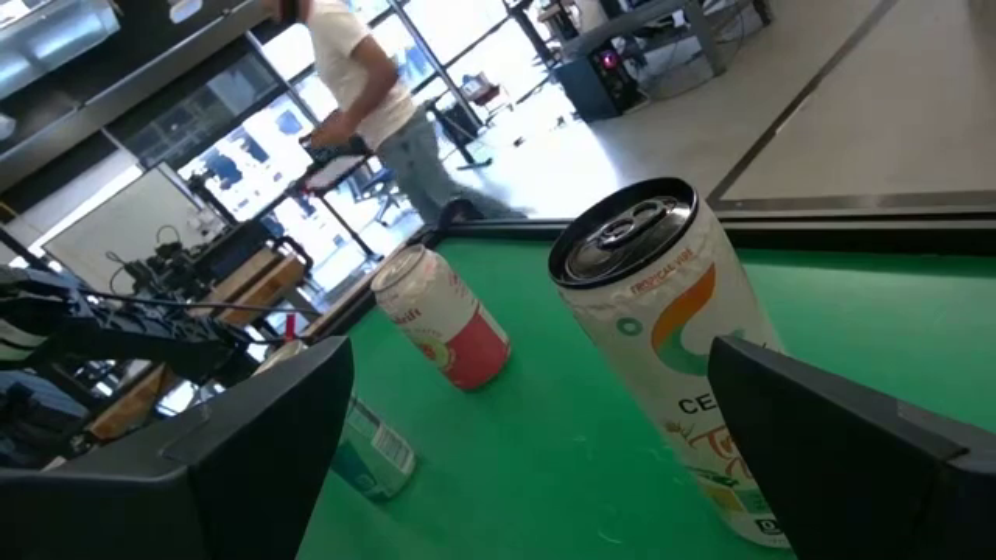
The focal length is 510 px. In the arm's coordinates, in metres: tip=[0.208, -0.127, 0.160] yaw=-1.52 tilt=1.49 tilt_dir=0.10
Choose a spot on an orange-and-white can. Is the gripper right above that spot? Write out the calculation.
Orange-and-white can: pixel (683, 343)
Going straight down, the gripper lands: below the image
Error right in the image ≈ 0.027 m
Error up in the image ≈ 0.046 m
Image right, in the arm's axes = (cos(yaw), sin(yaw)) = (cos(-1.52), sin(-1.52)) = (0.051, -0.999)
Image up, in the arm's axes = (-sin(yaw), cos(yaw)) = (0.999, 0.051)
Move = error right · image right + error up · image up = 0.027 · (0.051, -0.999) + 0.046 · (0.999, 0.051) = (0.047, -0.025) m
New position = tip + move = (0.208, -0.127) + (0.047, -0.025) = (0.255, -0.152) m
Length of the move = √(0.047² + (-0.025)²) = 0.053 m
Lined up (within 0.02 m)? 0.053 ≥ 0.02, so no
